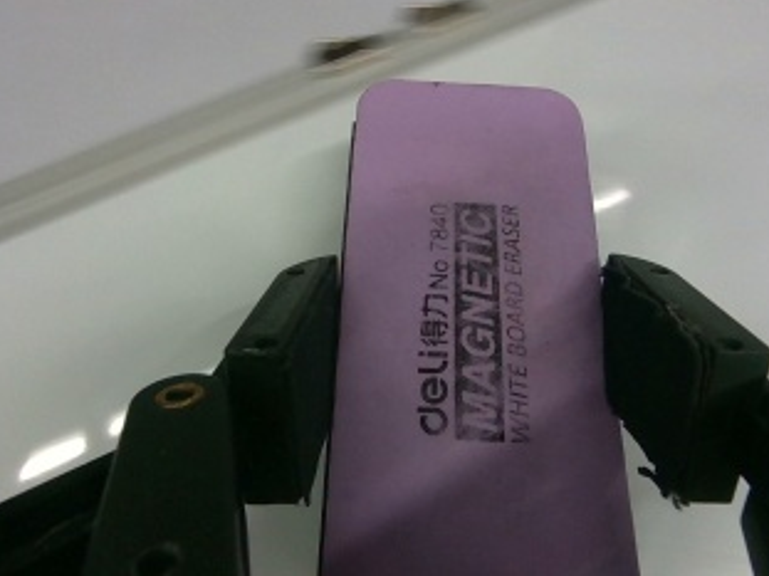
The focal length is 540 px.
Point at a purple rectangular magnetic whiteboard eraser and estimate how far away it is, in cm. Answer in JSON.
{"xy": [475, 485], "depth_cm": 7.8}
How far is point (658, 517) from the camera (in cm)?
11.3
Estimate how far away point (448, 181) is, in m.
0.099
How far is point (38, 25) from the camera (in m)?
0.185
